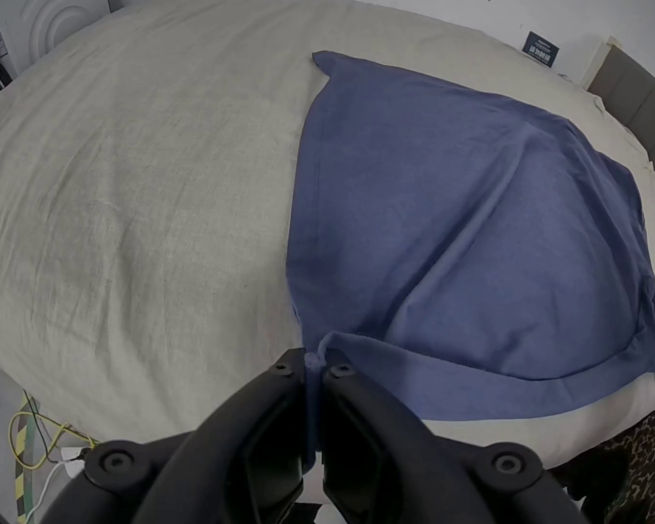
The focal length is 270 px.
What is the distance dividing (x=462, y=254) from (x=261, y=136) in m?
0.208

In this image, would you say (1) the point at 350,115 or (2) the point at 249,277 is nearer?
(2) the point at 249,277

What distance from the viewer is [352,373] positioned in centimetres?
9.0

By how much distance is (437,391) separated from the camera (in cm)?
15.7

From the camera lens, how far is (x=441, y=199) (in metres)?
0.234

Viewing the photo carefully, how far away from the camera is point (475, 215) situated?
0.724 feet

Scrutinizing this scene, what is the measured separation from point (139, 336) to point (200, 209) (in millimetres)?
105

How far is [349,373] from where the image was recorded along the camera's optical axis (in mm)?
90

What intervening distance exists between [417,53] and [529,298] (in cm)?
46.2

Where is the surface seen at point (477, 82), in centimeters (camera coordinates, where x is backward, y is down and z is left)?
(-38.0, -31.6, -28.1)

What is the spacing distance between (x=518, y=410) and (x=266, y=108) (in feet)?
1.189

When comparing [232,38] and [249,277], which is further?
[232,38]

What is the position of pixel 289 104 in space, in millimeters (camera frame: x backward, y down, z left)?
(-264, -171, 41)

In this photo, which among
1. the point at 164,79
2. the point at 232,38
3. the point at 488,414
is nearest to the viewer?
the point at 488,414

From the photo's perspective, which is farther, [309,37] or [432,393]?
[309,37]

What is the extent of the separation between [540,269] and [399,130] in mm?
205

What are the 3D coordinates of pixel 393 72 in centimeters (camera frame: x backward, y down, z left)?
(-33.1, -27.4, -10.1)

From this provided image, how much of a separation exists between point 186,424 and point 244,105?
297 millimetres

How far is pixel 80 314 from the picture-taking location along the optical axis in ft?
0.471

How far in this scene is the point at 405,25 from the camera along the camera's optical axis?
50.6 centimetres

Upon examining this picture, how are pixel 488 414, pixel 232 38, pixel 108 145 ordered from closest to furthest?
1. pixel 488 414
2. pixel 108 145
3. pixel 232 38

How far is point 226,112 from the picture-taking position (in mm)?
248

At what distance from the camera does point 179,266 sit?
0.173m
